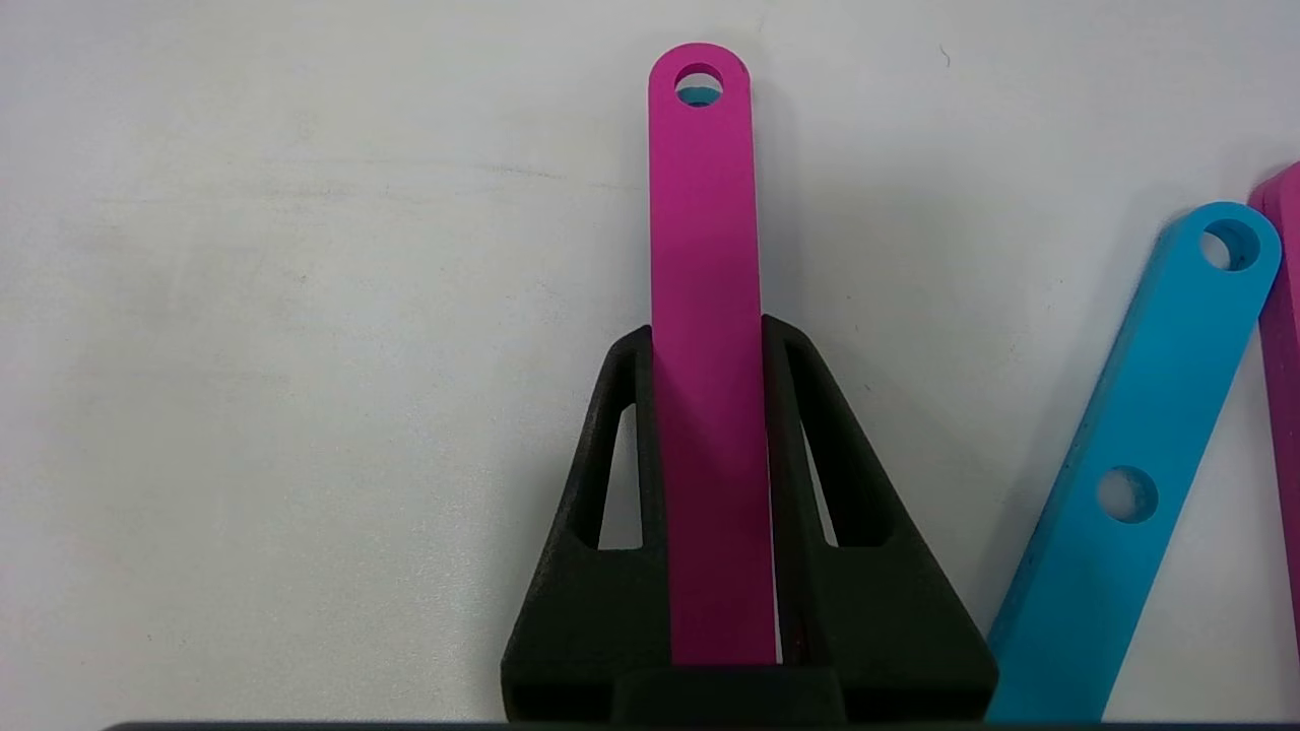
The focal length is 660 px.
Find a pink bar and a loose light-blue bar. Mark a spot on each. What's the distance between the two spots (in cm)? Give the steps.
Pink bar: pixel (703, 304), depth: about 12.1 cm
Loose light-blue bar: pixel (1139, 458), depth: about 11.4 cm
Offset across the image: about 8.1 cm
Depth offset = 12.1 - 11.4 = 0.7 cm
Total distance = sqrt(offset across the image^2 + depth offset^2) = sqrt(8.1^2 + 0.7^2) = 8.1 cm
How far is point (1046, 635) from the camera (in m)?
0.110
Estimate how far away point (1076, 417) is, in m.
0.124
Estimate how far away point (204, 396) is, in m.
0.137
